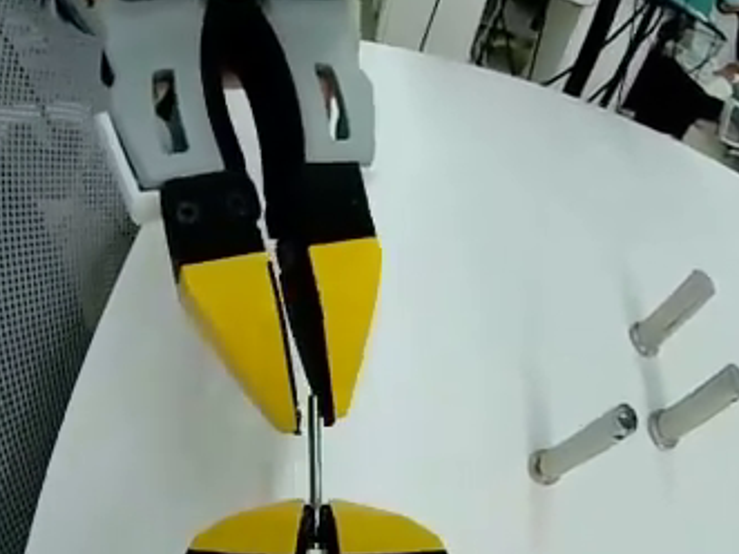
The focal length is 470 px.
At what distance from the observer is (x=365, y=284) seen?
0.119m

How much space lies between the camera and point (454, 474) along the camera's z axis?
0.195 metres

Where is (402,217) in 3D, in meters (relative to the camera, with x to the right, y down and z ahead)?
(0.021, -0.036, 0.289)

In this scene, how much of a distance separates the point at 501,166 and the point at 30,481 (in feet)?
1.215

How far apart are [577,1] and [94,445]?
2.115 meters

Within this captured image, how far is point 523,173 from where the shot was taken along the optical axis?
0.355 m

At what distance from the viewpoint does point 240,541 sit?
3.16 inches

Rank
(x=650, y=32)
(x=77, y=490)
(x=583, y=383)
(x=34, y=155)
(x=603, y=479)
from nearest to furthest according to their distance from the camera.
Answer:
(x=77, y=490)
(x=34, y=155)
(x=603, y=479)
(x=583, y=383)
(x=650, y=32)

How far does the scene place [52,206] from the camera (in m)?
0.195

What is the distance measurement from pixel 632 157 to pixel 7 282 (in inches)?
21.15

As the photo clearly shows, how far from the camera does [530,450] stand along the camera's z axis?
0.210 metres

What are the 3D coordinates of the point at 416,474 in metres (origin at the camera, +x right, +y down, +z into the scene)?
(0.022, 0.084, 0.192)

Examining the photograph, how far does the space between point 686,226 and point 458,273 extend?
28.9cm

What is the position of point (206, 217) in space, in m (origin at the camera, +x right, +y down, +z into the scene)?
(-0.038, -0.014, 0.106)

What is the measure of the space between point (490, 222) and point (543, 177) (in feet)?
0.300

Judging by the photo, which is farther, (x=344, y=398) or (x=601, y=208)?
(x=601, y=208)

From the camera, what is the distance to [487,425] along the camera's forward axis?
21.4 centimetres

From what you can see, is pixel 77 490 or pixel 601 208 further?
pixel 601 208

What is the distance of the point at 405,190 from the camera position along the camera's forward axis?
305 millimetres

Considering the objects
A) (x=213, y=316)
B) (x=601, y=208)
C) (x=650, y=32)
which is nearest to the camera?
(x=213, y=316)

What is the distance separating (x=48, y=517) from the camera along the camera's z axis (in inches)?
5.45

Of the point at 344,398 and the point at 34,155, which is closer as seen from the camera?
the point at 344,398

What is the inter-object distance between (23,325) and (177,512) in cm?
11.4
